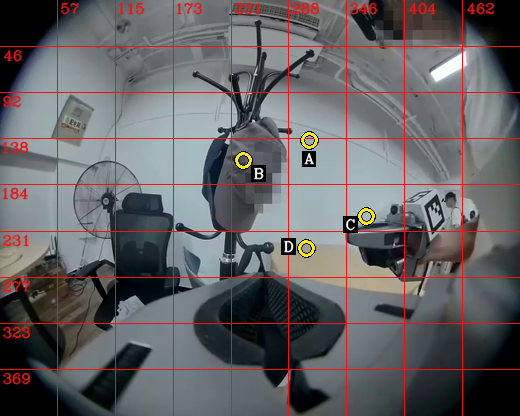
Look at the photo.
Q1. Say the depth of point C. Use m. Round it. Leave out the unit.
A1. 1.4

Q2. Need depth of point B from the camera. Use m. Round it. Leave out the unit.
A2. 0.2

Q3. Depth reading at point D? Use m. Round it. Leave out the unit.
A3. 1.2

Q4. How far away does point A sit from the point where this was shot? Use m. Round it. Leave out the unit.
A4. 1.3

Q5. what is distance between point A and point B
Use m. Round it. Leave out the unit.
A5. 1.4

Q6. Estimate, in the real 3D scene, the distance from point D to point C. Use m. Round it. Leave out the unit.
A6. 1.1

